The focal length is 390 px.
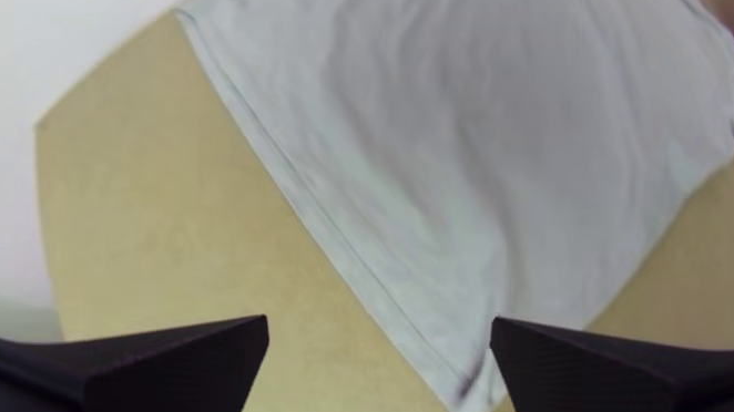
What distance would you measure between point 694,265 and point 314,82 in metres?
0.379

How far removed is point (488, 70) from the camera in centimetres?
32.1

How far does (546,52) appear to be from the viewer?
1.063ft

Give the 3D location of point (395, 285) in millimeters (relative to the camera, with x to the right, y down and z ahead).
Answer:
(20, 56, 265)

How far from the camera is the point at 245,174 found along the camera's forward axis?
1.017 ft

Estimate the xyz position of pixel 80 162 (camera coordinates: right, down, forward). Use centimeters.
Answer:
(-32.8, -5.5, 34.7)

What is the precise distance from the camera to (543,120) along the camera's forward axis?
0.298 metres

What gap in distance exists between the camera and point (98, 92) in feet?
1.255

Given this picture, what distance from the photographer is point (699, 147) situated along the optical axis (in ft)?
0.898

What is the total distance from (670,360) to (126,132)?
44.6 cm

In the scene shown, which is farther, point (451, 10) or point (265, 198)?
point (451, 10)

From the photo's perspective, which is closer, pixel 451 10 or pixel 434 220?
pixel 434 220

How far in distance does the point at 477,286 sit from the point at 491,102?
6.19 inches

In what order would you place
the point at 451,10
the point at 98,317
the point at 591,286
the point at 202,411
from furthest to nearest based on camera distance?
the point at 451,10
the point at 98,317
the point at 591,286
the point at 202,411

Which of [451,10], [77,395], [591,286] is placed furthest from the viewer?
[451,10]

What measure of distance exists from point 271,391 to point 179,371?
0.706 ft

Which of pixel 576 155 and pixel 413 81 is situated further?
pixel 413 81

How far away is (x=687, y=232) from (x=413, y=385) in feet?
0.889

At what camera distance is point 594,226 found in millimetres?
262

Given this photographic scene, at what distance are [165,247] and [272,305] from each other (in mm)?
113

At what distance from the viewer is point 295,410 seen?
0.241 metres

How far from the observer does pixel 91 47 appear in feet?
1.250

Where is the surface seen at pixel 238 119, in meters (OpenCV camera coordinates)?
(-0.117, -0.080, 0.330)
